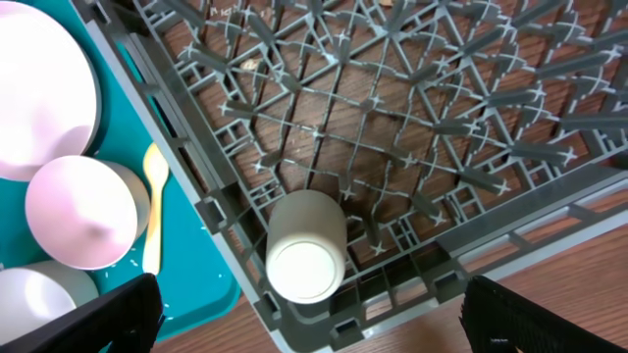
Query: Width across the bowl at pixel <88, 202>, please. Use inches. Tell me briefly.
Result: The bowl at pixel <88, 202> is approximately 4.8 inches in width.
